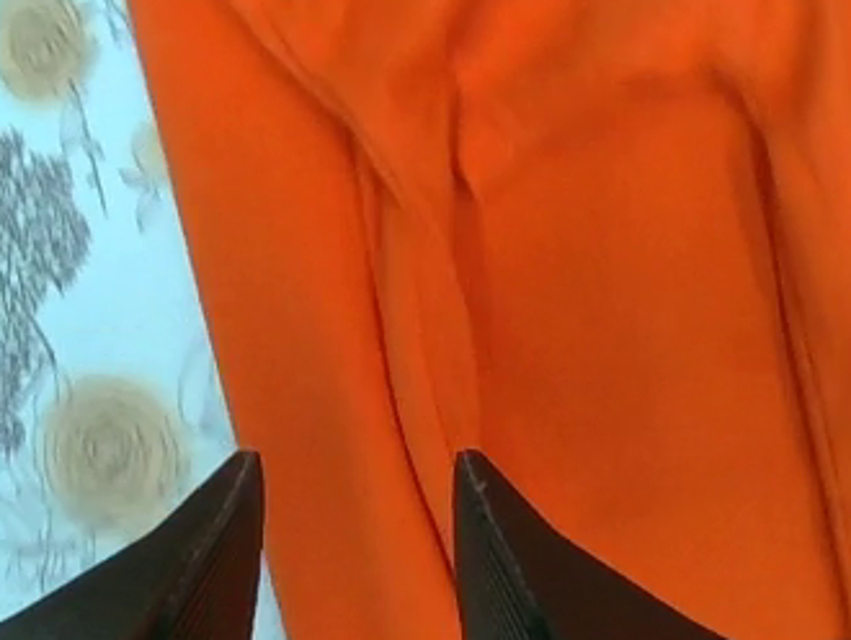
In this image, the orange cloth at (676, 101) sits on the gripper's right.
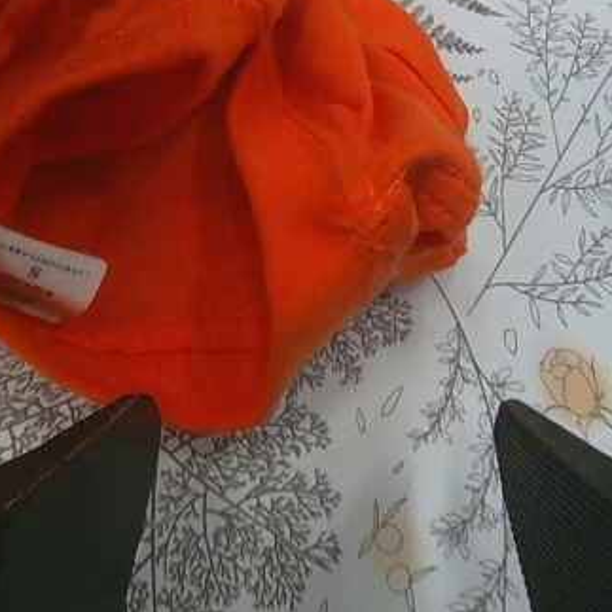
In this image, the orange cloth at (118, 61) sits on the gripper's left.
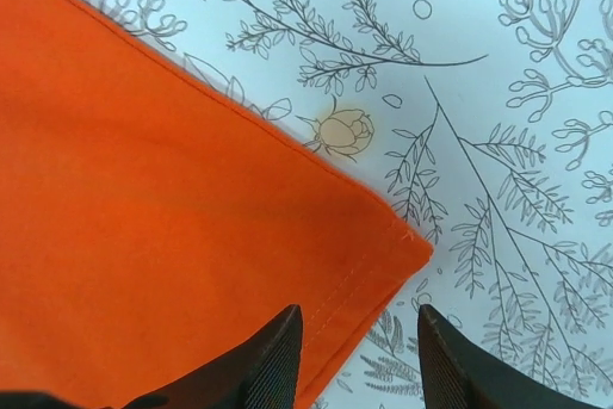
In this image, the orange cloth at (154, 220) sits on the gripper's left.
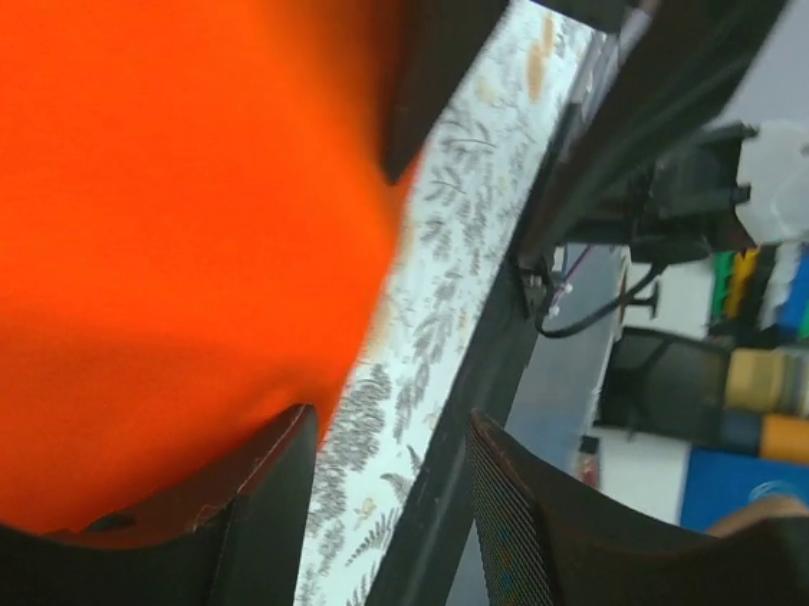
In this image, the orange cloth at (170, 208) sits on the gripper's left.
